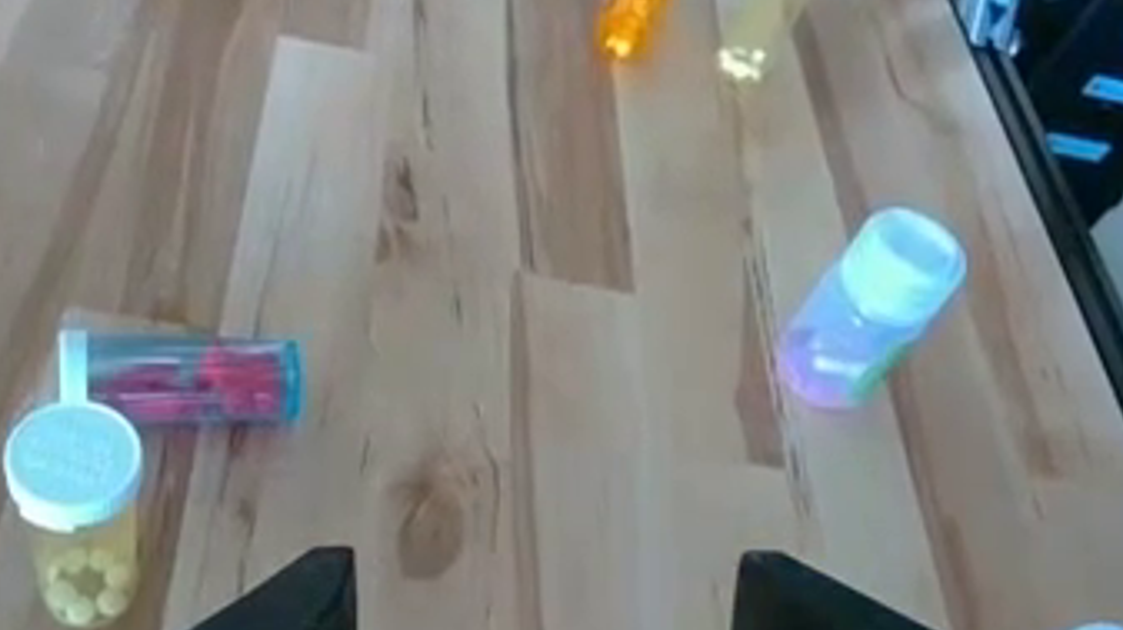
Ignore everything else; how wide is the yellow medicine bottle seen at (71, 458)?
-> 2.2cm
